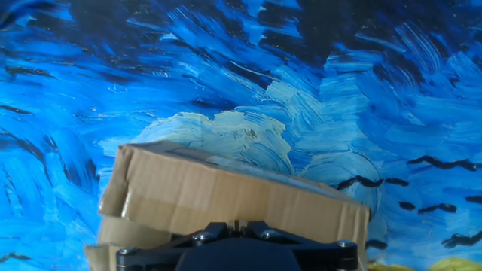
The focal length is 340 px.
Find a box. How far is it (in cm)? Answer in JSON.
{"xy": [179, 188], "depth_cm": 26.2}
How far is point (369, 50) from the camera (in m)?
0.41
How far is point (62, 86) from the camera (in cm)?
40.9
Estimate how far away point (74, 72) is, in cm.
41.0
